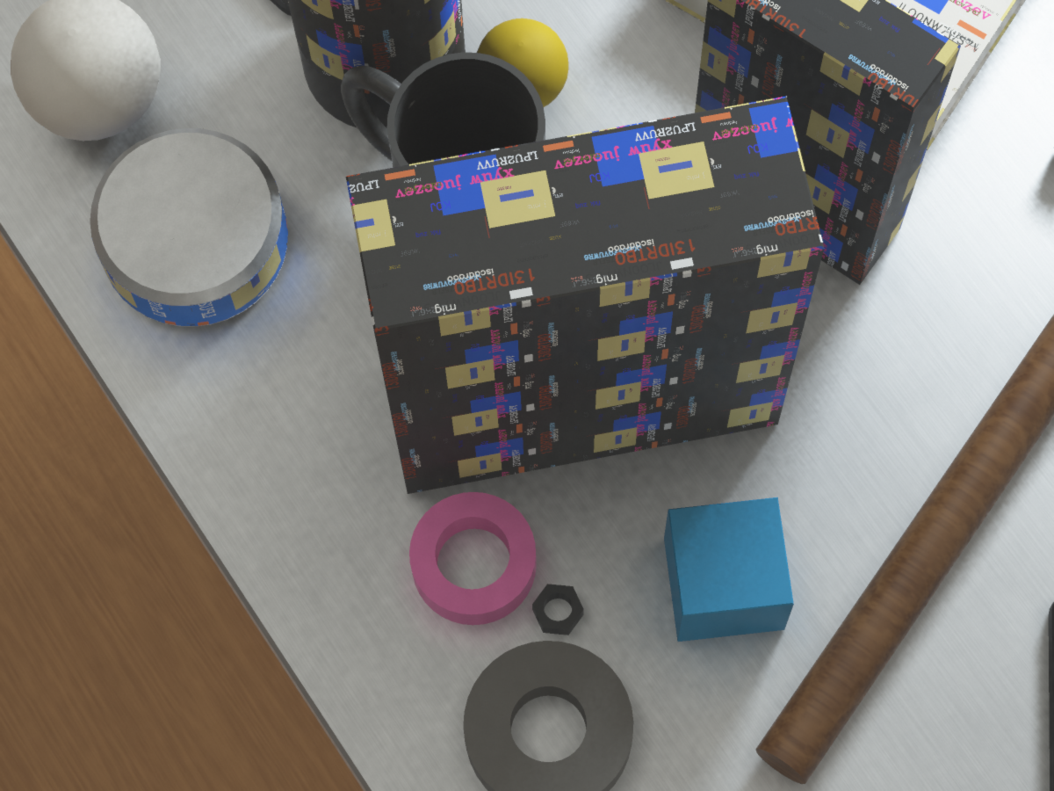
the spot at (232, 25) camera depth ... 117 cm.
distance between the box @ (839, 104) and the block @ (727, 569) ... 20 cm.
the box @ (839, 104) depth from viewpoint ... 99 cm.
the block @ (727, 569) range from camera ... 104 cm.
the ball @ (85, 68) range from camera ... 110 cm.
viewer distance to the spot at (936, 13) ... 113 cm.
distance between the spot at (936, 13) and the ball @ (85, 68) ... 38 cm.
